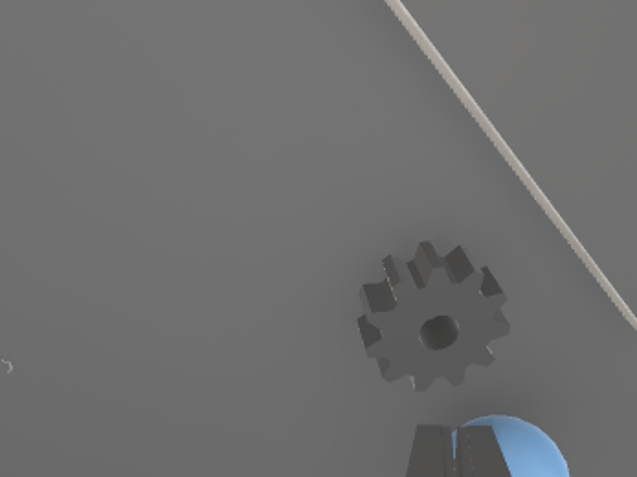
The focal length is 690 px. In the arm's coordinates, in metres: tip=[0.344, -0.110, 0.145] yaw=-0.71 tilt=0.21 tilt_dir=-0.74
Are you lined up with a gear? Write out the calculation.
Gear: pixel (423, 301)
Where the gripper would land: (382, 267)
Error right in the image ~ 0.008 m
Error up in the image ~ -0.003 m
Image right, in the arm's axes = (cos(yaw), sin(yaw)) = (cos(-0.71), sin(-0.71)) = (0.758, -0.652)
Image up, in the arm's axes = (-sin(yaw), cos(yaw)) = (0.652, 0.758)
Move = error right * image right + error up * image up = 0.008 * (0.758, -0.652) + (-0.003) * (0.652, 0.758) = (0.004, -0.007) m
New position = tip + move = (0.344, -0.110) + (0.004, -0.007) = (0.348, -0.117) m
Length of the move = sqrt(0.004**2 + (-0.007)**2) = 0.008 m
Lined up (within 0.02 m)? 0.008 < 0.02, so yes
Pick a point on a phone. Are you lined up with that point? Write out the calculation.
Phone: pixel (626, 59)
Where the gripper would land: (382, 267)
Error right in the image ~ 0.052 m
Error up in the image ~ 0.050 m
Image right, in the arm's axes = (cos(yaw), sin(yaw)) = (cos(-0.71), sin(-0.71)) = (0.758, -0.652)
Image up, in the arm's axes = (-sin(yaw), cos(yaw)) = (0.652, 0.758)
Move = error right * image right + error up * image up = 0.052 * (0.758, -0.652) + 0.050 * (0.652, 0.758) = (0.072, 0.004) m
New position = tip + move = (0.344, -0.110) + (0.072, 0.004) = (0.416, -0.106) m
Length of the move = sqrt(0.072**2 + 0.004**2) = 0.072 m
Lined up (within 0.02 m)? 0.072 >= 0.02, so no
